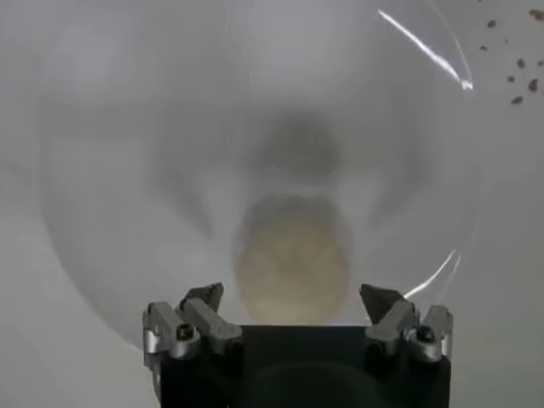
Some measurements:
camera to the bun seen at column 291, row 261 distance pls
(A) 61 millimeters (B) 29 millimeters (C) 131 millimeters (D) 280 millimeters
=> (D) 280 millimeters
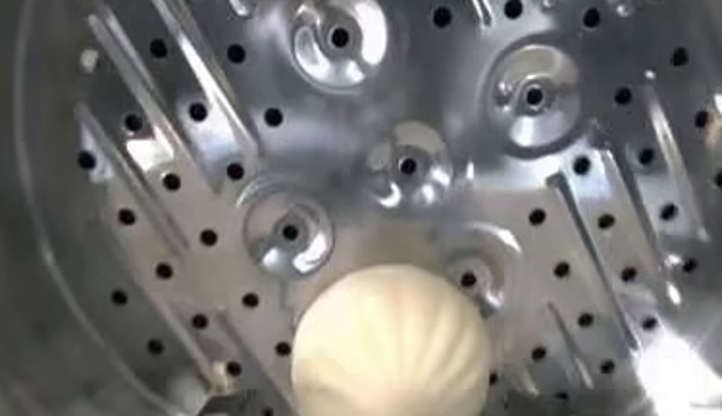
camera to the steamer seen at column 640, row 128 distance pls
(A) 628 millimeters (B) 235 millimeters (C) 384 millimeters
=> (B) 235 millimeters
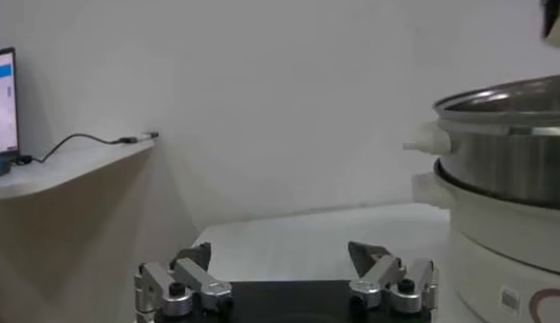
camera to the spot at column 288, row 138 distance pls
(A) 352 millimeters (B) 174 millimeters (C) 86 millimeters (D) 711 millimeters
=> (D) 711 millimeters
